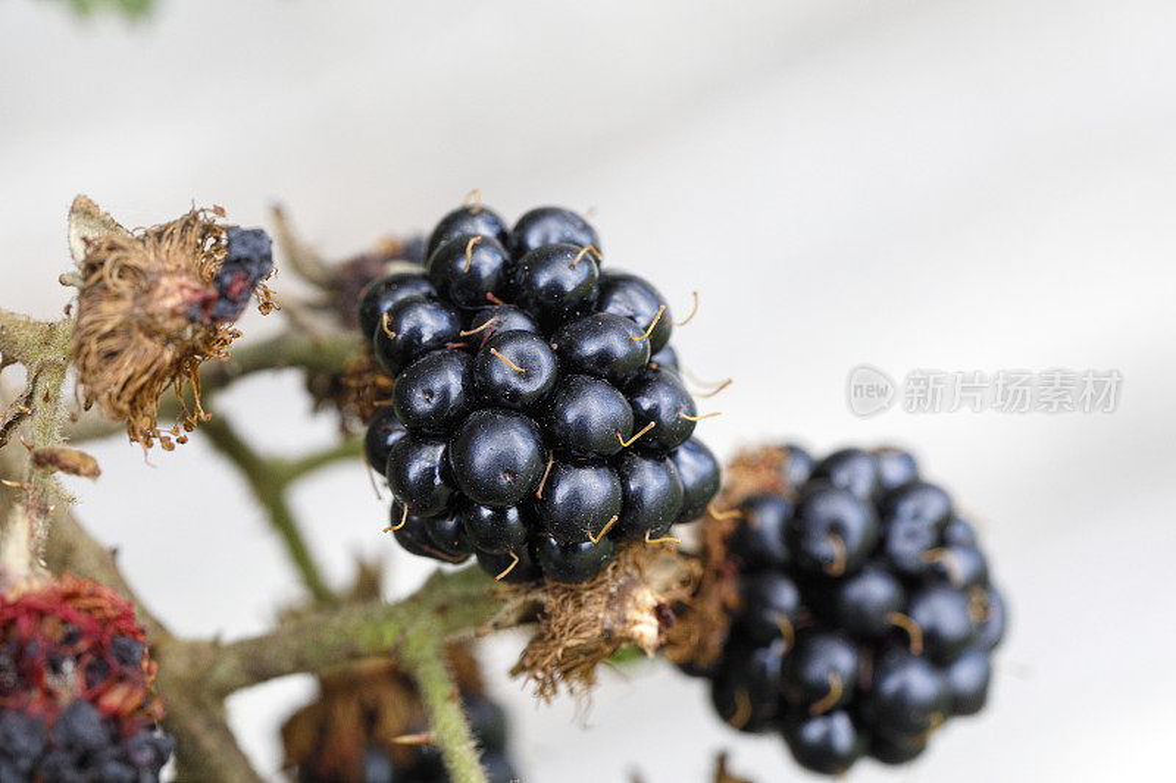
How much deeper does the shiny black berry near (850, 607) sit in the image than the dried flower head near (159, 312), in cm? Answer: 2.4 cm
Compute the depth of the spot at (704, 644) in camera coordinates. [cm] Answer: 9.5 cm
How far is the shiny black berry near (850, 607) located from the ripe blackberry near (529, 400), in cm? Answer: 3.0 cm
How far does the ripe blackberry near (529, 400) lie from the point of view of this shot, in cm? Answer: 7.6 cm
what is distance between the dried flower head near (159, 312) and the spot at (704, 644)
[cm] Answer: 4.1 cm
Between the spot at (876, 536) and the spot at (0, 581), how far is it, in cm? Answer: 5.3 cm
